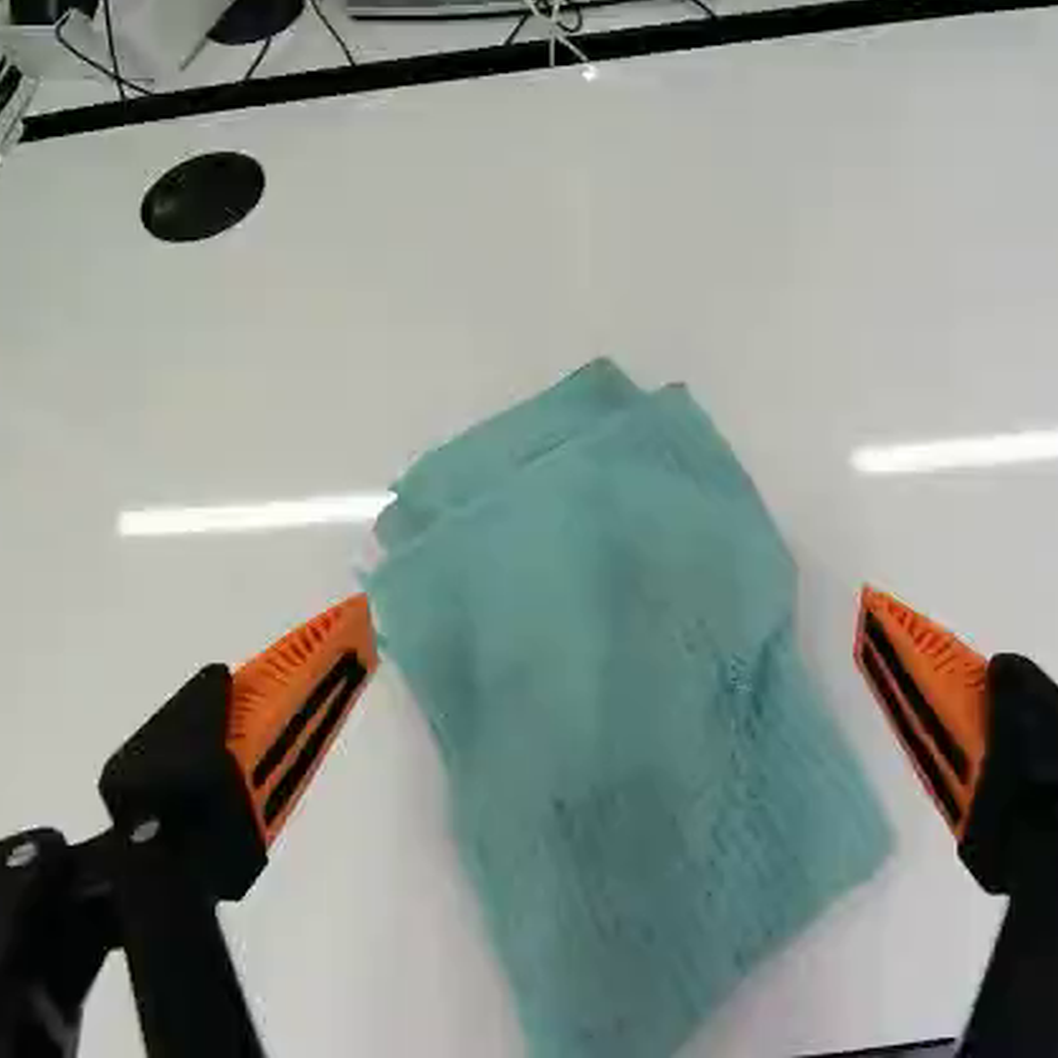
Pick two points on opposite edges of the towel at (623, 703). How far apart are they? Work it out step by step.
Real size ≈ 26.5 cm
Opposite edges: (514, 405), (728, 990)
Size in the image = √((728 − 514)² + (990 − 405)²) = 623 px
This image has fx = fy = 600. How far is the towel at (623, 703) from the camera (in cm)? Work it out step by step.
Depth = focal length × real size / size in the image = 600 × 26.5 / 623 = 25.5 cm
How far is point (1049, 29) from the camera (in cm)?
45.3
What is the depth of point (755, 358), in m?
0.341
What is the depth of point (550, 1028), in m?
0.209
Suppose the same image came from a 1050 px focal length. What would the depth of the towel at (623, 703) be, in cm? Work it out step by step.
Depth = focal length × real size / size in the image = 1050 × 26.5 / 623 = 44.7 cm
